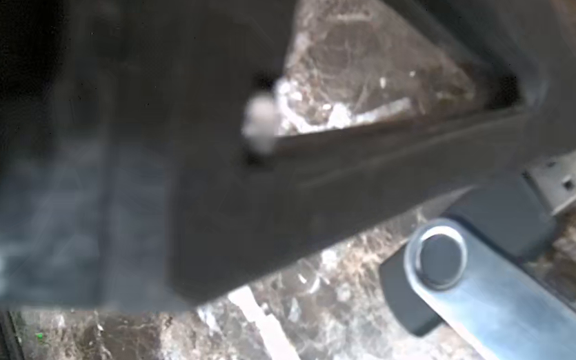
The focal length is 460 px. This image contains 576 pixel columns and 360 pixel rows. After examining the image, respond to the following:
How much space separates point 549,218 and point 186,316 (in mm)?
142

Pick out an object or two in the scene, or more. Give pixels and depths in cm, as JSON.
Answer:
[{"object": "usb drive", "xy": [503, 237], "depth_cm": 8.8}]

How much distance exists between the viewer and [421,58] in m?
0.119

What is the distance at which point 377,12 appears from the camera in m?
0.133

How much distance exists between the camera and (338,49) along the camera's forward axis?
0.143 m

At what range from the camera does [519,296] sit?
0.081 meters

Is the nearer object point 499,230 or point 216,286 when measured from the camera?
point 216,286

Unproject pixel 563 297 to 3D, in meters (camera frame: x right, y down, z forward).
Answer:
(0.055, 0.022, 0.082)

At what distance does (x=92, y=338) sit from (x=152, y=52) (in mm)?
234

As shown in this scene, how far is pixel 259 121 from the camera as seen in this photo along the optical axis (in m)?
0.053

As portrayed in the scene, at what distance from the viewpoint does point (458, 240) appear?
0.092 m

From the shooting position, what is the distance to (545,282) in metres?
0.086

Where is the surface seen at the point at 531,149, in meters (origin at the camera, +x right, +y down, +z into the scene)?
(0.043, -0.005, 0.077)

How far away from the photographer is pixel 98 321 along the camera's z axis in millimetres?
243

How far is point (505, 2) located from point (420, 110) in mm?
50

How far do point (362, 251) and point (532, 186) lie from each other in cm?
5.0
